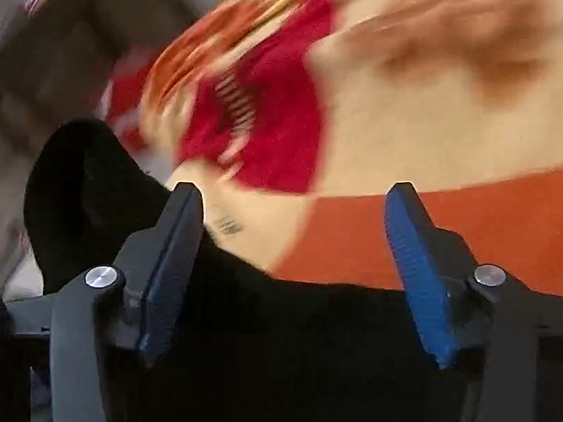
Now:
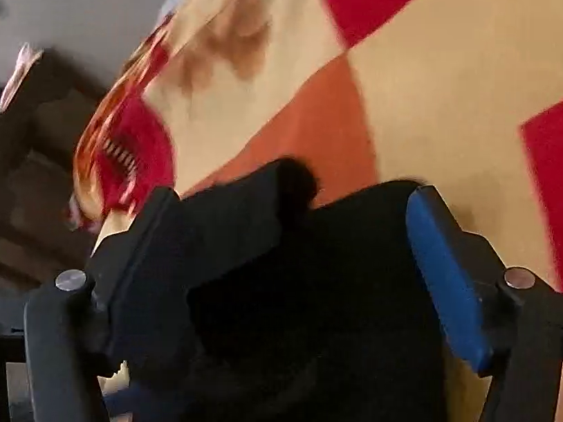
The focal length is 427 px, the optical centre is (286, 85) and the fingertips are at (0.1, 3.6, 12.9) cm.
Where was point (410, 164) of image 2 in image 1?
out of view
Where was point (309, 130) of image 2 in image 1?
out of view
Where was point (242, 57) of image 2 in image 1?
[490, 79]
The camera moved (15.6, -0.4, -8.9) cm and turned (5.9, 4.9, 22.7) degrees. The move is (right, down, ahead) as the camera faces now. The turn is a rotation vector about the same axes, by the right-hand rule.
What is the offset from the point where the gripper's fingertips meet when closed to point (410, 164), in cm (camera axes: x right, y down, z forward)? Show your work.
Same point in image 1: out of view, so can't triangulate
Estimated depth ≈ 22.2 cm
Right of the camera ≈ 6.7 cm
Down from the camera ≈ 4.3 cm
From the fingertips = (right, down, depth) - fingertips = (6.7, 4.3, 22.2) - (0.1, 3.6, 12.9) = (6.6, 0.7, 9.3) cm
Between the fingers? no
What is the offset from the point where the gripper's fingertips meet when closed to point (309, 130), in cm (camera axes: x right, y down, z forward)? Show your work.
Same point in image 1: out of view, so can't triangulate
Estimated depth ≈ 29.3 cm
Right of the camera = (x - centre x) * depth / focal length = (309 - 286) * 29.3 / 427 = 1.6 cm
Down from the camera = (y - centre y) * depth / focal length = (130 - 85) * 29.3 / 427 = 3.1 cm
From the fingertips = (right, down, depth) - fingertips = (1.6, 3.1, 29.3) - (0.1, 3.6, 12.9) = (1.5, -0.5, 16.4) cm
Between the fingers? no
